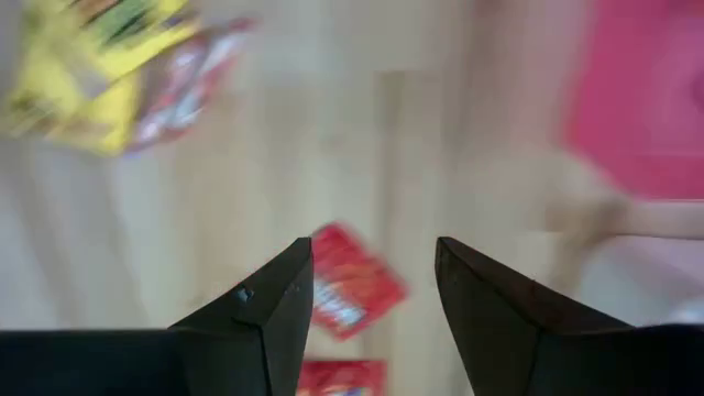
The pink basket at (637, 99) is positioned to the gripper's right.
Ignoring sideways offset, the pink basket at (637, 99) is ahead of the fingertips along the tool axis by 14 cm.
